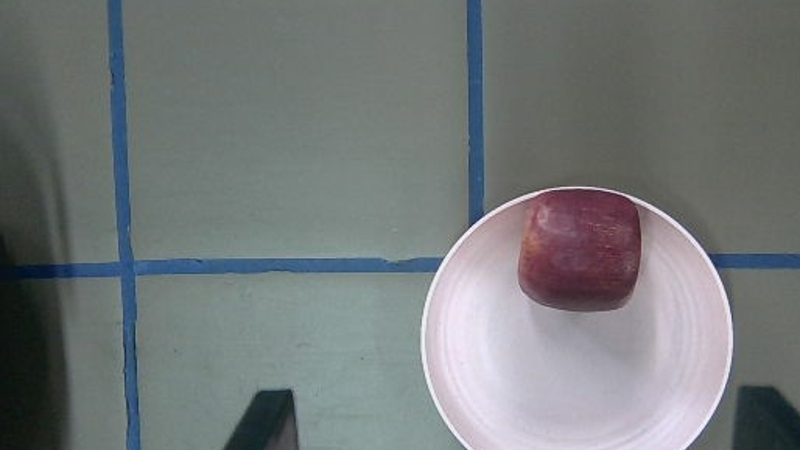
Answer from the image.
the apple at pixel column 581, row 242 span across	6.6 cm
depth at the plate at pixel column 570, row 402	48.2 cm
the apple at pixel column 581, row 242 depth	40.1 cm
